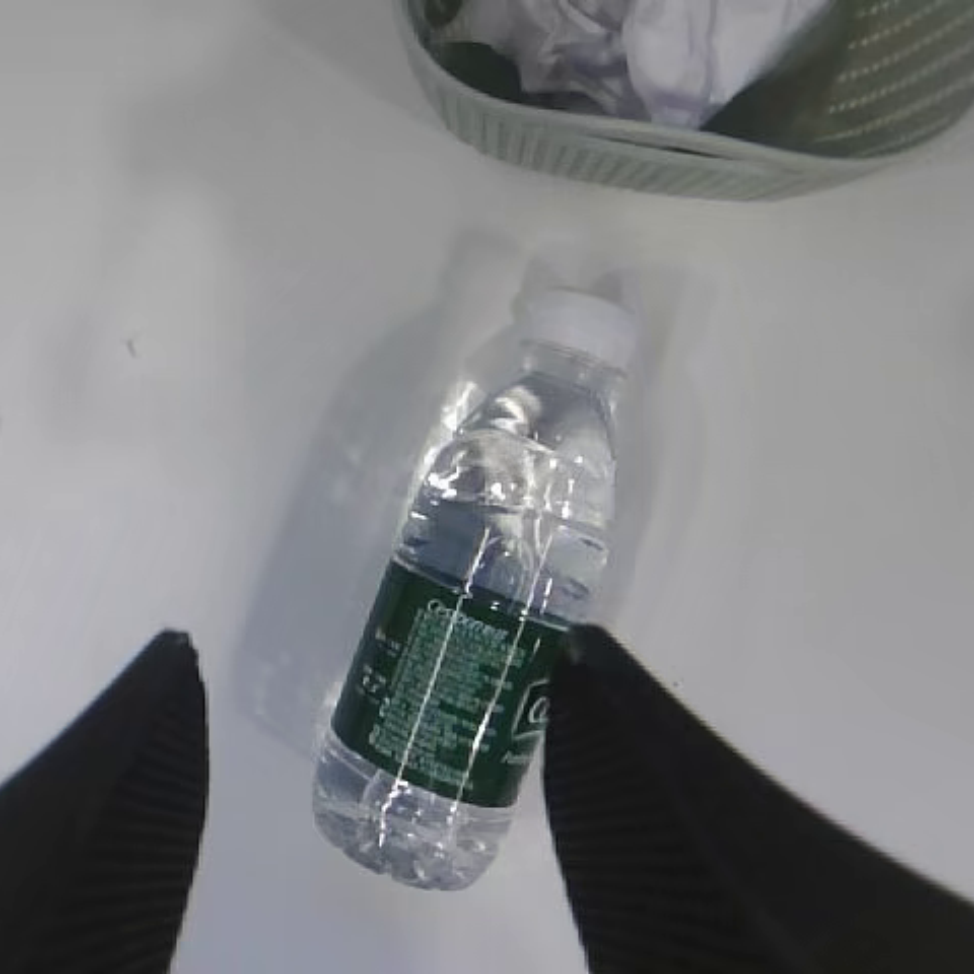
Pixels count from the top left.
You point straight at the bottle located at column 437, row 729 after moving 2.1 centimetres to the right and 11.1 centimetres down.
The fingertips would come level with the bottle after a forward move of 11.8 centimetres.
